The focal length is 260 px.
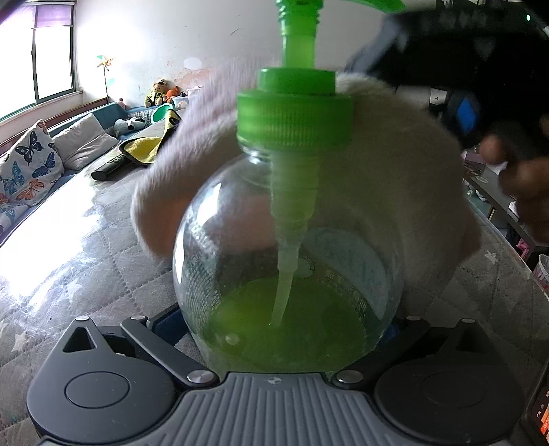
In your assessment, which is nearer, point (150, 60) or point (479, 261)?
point (479, 261)

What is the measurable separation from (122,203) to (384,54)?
0.32m

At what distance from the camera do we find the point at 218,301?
0.08 m

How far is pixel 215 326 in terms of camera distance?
0.08m

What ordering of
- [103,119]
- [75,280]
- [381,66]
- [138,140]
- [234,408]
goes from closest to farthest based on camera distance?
[234,408] → [381,66] → [75,280] → [138,140] → [103,119]

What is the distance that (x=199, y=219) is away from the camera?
8.6cm

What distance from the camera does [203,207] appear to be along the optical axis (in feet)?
0.28

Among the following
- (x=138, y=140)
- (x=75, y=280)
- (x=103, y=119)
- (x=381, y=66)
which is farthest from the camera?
(x=103, y=119)

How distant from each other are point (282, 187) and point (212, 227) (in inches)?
1.06

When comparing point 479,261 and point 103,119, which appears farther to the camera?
point 103,119

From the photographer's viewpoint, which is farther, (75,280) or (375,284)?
(75,280)

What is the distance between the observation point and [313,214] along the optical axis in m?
0.08

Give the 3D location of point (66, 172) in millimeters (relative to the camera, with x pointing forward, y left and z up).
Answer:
(1362, 1544, 490)

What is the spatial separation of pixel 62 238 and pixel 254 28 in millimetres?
2461

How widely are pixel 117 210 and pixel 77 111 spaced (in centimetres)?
272.1

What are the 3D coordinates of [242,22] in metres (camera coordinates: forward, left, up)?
(1.697, 0.302, 2.007)

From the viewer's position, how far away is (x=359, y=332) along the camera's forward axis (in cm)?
8.3

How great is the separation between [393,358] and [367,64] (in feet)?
0.35

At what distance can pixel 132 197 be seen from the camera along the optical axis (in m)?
0.30

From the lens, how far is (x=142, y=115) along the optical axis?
210.6 centimetres

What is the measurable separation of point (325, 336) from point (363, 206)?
46mm

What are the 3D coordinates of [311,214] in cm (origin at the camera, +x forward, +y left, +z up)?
(7.7, -1.1, 0.7)

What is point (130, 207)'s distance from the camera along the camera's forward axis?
276mm
